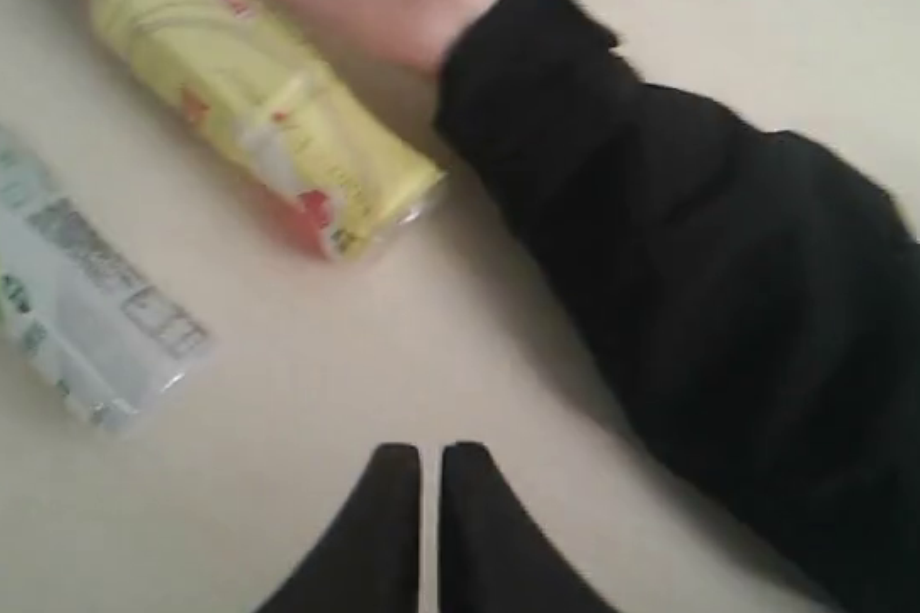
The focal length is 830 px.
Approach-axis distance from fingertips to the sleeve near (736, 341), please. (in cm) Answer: about 19.6 centimeters
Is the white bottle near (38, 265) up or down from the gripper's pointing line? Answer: down
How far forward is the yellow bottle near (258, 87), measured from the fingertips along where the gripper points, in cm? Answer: about 25.3 centimeters
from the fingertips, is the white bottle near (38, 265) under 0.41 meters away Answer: yep
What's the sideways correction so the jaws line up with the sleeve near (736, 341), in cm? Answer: 12.2 centimeters right
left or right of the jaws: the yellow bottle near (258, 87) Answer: left
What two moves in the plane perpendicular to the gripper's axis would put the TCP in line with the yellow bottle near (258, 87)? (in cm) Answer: 6.8 centimeters left, 2.5 centimeters up
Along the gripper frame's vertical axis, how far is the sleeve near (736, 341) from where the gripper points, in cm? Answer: 6.6 centimeters down
